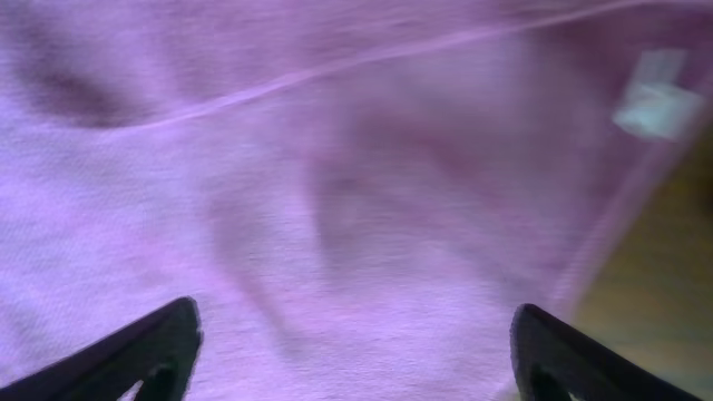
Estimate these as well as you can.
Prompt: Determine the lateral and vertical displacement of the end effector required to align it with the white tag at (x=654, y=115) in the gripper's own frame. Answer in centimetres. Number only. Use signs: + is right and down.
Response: [14.0, -3.7]

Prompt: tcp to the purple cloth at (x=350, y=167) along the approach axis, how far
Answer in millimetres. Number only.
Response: 77

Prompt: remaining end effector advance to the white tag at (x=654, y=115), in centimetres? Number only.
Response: 9.7

